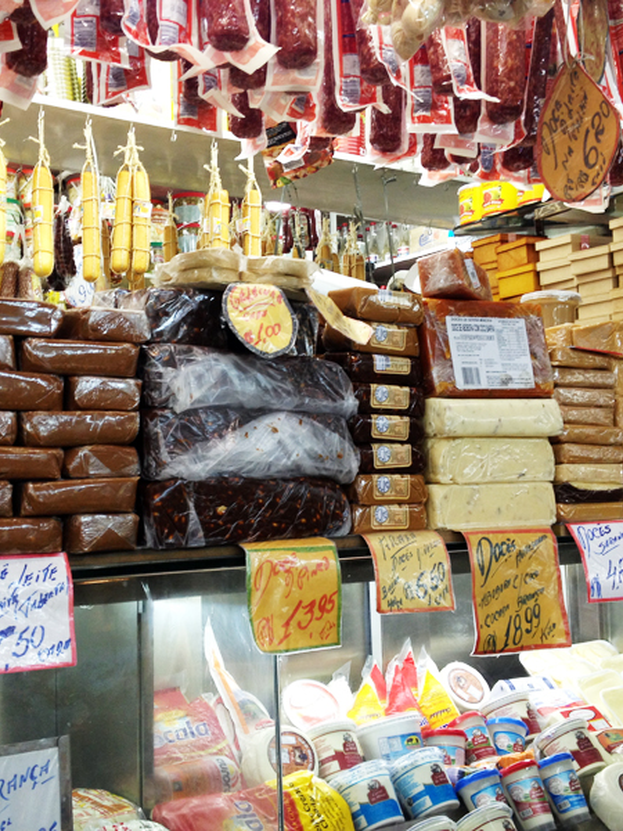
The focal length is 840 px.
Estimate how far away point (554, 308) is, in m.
2.379
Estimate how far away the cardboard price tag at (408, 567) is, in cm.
175.4
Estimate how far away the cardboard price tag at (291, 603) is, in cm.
162.3
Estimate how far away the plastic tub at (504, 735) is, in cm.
226.0
